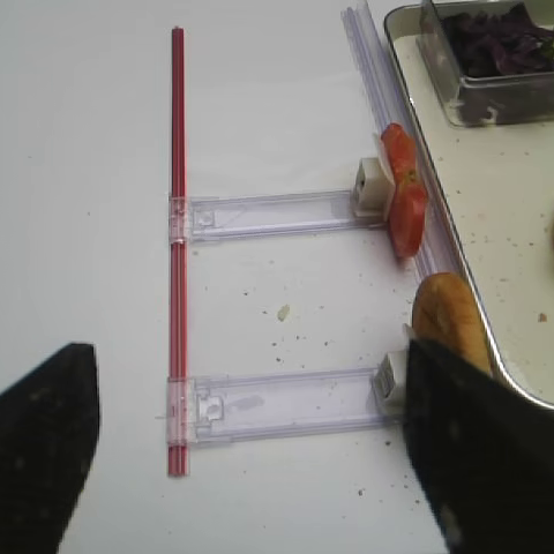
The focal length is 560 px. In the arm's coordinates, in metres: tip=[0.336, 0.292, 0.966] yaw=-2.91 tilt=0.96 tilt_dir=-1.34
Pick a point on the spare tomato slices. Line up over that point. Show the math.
Spare tomato slices: at (403, 196)
Spot straight below the gripper: (246, 528)
Offset right in the image: about 0.100 m
Offset up in the image: about 0.181 m
Image right, in the arm's axes = (cos(yaw), sin(yaw)) = (cos(-2.91), sin(-2.91)) = (-0.973, -0.230)
Image up, in the arm's axes = (-sin(yaw), cos(yaw)) = (0.230, -0.973)
Move = offset right * image right + offset up * image up = 0.100 * (-0.973, -0.230) + 0.181 * (0.230, -0.973) = (-0.056, -0.199) m
New position = tip + move = (0.336, 0.292) + (-0.056, -0.199) = (0.280, 0.093) m
Length of the move = sqrt((-0.056)^2 + (-0.199)^2) = 0.207 m
Lined up to begin with (within 0.02 m)? 0.207 >= 0.02, so no
